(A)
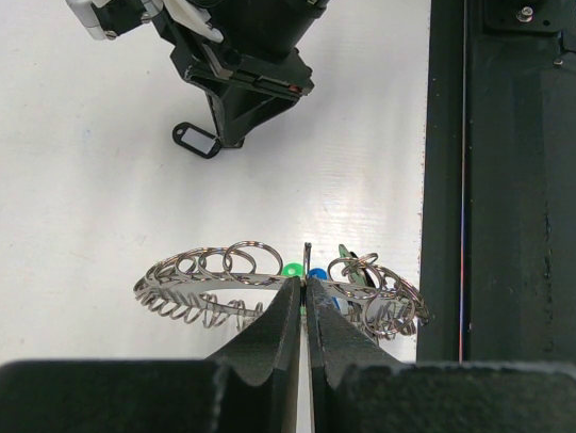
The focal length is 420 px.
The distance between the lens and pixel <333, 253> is 33.3 centimetres.
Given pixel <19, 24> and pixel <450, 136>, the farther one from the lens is pixel <19, 24>.
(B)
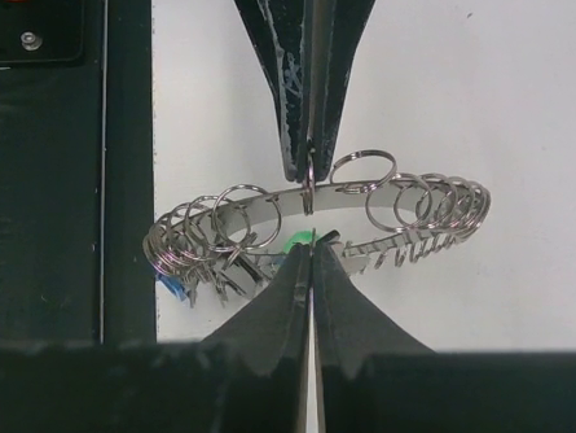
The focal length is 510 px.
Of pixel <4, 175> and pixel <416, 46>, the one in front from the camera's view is pixel <4, 175>.
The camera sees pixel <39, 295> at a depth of 33.1 centimetres.
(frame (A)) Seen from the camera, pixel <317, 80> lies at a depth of 38.8 centimetres.
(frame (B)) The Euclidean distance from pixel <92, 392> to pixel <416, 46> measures 42.8 centimetres.
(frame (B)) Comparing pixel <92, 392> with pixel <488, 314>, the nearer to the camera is pixel <92, 392>.
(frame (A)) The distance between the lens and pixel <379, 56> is 39.1 centimetres.
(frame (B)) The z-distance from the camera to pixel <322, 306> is 9.8 centimetres.
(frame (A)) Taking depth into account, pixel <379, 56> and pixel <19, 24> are 35.7 centimetres apart.
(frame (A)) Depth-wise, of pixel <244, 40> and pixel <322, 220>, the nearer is pixel <244, 40>.
